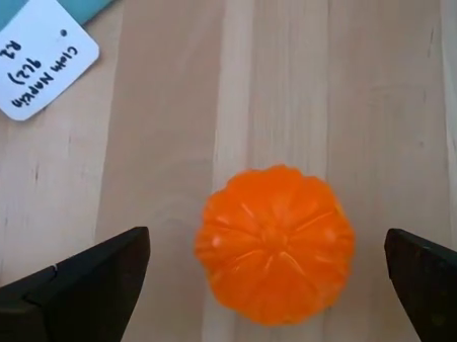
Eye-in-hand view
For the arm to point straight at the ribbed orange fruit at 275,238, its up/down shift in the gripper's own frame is 10 mm up.
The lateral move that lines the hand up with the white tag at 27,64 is 102 mm left.
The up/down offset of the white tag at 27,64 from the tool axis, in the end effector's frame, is 57 mm up.
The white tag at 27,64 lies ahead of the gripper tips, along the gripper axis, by 54 mm.
